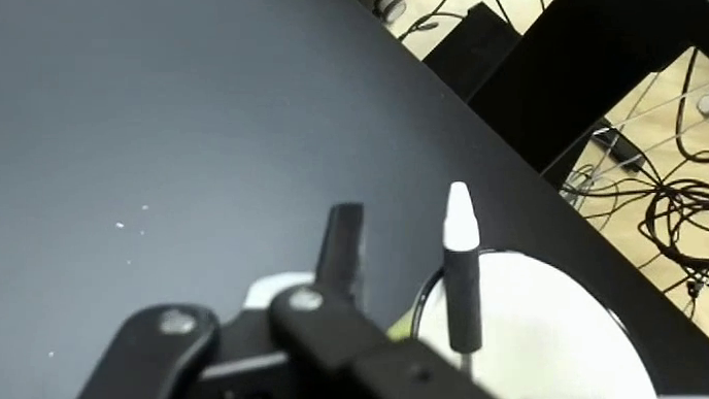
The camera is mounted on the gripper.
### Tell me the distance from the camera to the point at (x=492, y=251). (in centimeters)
37

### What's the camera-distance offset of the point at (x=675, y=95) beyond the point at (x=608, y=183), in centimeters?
35

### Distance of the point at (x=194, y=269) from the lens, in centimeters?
29

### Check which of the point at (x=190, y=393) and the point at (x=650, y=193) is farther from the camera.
point at (x=650, y=193)

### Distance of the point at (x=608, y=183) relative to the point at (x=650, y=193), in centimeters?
10

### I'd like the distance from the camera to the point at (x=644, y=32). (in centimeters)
48

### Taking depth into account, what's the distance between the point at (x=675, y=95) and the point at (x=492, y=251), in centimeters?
171

